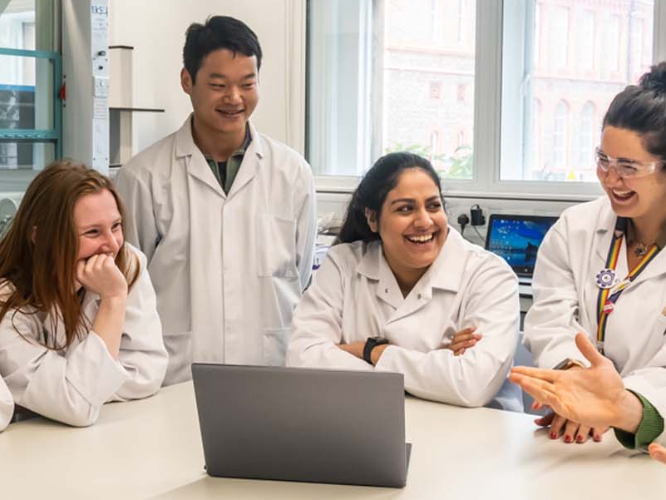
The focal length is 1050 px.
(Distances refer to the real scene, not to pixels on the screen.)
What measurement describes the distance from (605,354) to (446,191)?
3.00 m

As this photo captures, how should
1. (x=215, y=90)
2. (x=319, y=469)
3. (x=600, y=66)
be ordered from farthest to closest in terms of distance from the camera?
(x=600, y=66), (x=215, y=90), (x=319, y=469)

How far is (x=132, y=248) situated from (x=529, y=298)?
2271 millimetres

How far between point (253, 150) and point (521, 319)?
1.79 meters

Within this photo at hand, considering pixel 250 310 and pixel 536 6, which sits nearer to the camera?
pixel 250 310

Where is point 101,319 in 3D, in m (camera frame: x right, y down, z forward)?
(-0.51, 0.15, 2.28)

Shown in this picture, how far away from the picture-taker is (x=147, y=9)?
20.6 feet

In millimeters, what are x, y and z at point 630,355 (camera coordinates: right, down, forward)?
(662, 236, 2475)

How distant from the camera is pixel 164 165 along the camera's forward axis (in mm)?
3039

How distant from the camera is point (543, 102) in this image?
5298 millimetres

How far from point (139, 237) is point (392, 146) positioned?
9.71 ft

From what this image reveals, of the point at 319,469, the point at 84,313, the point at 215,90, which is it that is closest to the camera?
the point at 319,469

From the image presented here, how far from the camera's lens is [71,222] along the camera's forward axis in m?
2.32

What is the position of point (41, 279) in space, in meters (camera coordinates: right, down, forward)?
(-0.66, 0.07, 2.33)

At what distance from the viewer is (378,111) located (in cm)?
586

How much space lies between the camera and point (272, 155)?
3.13 meters

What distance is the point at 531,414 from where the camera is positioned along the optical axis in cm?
251

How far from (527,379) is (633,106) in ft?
2.66

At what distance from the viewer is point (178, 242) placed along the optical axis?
3.01 metres

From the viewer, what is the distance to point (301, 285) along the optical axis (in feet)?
10.6

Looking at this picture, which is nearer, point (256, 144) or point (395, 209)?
point (395, 209)

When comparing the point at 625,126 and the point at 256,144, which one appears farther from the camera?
the point at 256,144

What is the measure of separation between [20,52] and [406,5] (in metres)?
2.76
